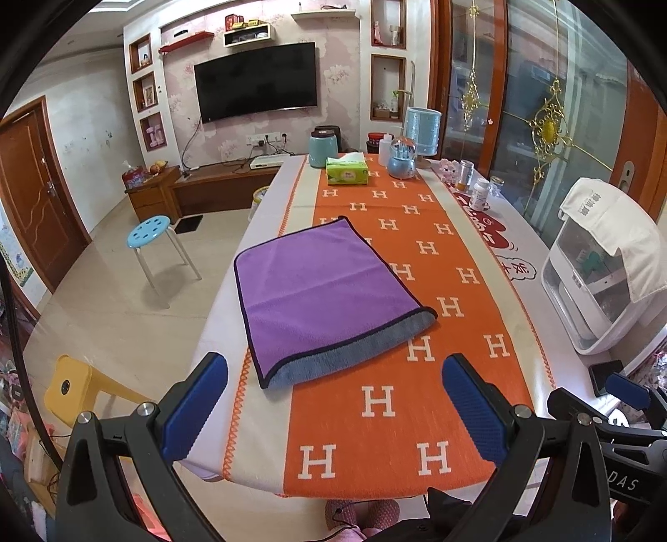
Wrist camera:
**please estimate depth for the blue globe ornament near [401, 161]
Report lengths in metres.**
0.801 metres

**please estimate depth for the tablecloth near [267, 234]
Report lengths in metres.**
0.606 metres

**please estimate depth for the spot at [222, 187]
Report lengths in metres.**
2.050 metres

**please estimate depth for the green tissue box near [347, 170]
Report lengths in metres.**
0.761 metres

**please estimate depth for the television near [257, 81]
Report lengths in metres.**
1.634 metres

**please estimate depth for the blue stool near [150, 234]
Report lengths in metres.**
1.175 metres

